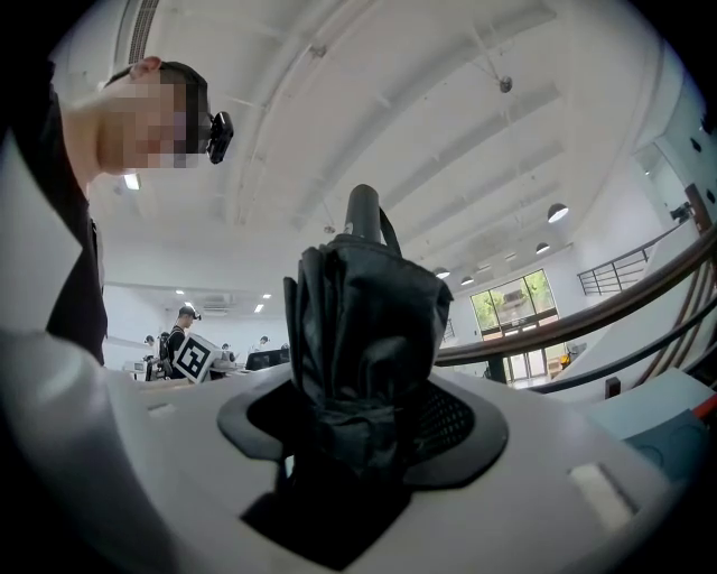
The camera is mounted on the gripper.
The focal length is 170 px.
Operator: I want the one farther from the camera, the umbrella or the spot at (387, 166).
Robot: The spot at (387, 166).
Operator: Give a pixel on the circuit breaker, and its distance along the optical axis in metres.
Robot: I don't see the circuit breaker anywhere in the frame.
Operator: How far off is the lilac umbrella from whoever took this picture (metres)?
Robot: I don't see a lilac umbrella.
